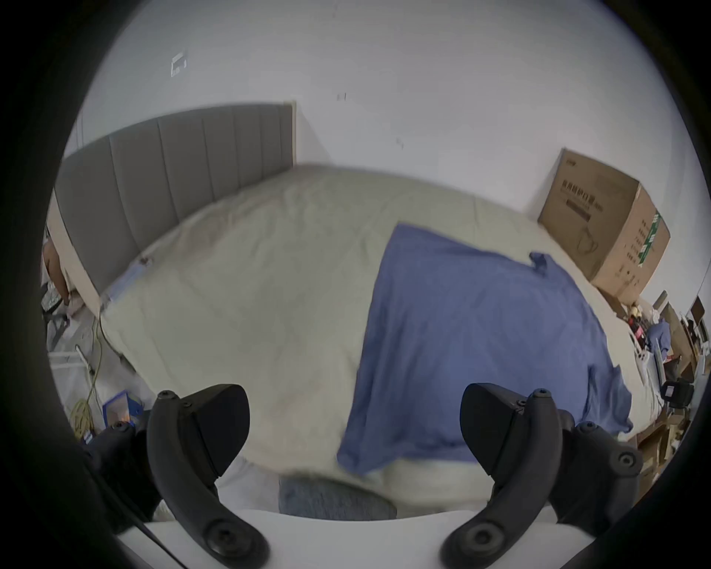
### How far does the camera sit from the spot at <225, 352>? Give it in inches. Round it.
about 9 in

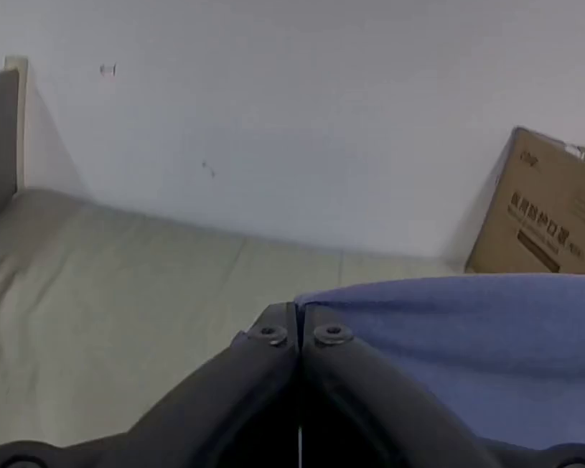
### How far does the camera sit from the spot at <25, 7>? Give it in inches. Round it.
about 33 in

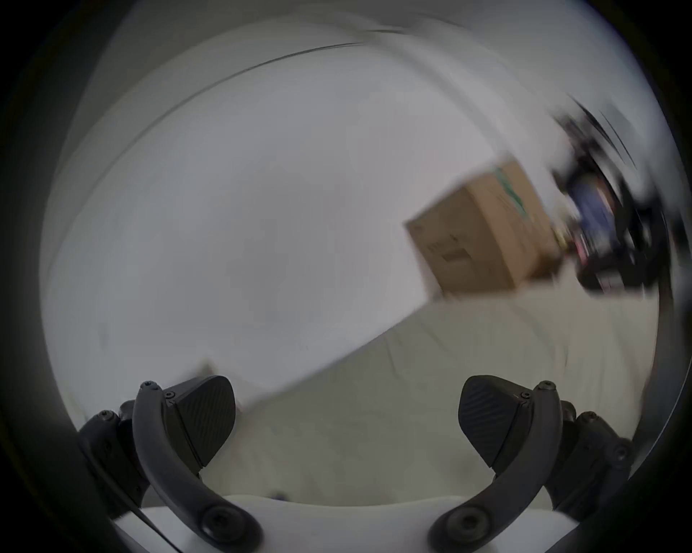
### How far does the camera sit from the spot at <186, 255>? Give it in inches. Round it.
about 40 in

